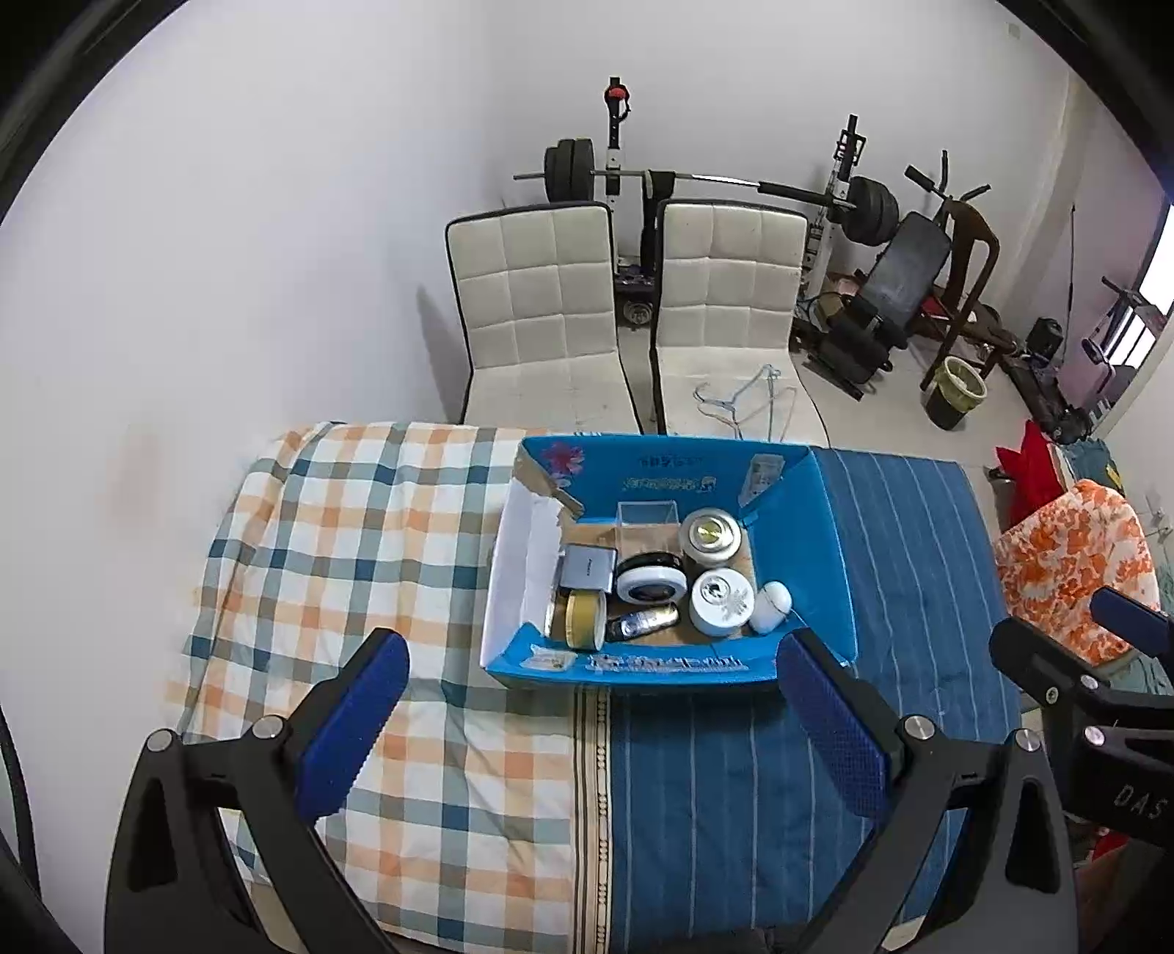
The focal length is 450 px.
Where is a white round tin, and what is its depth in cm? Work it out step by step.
Location: (723, 602)
Endpoints: (721, 567), (721, 638)
Size in the image = 638 - 567 = 71 px
Physical size ~ 7.6 cm
Depth = focal length * physical size / size in the image = 450 * 7.6 / 71 = 48.2 cm
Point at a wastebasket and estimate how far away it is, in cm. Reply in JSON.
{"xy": [954, 390], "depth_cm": 139.7}
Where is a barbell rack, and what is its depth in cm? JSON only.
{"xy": [705, 180], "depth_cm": 149.7}
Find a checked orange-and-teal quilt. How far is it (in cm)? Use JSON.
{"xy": [345, 529], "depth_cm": 55.0}
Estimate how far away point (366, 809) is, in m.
0.36
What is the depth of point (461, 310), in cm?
103.7
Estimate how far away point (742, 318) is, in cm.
111.2
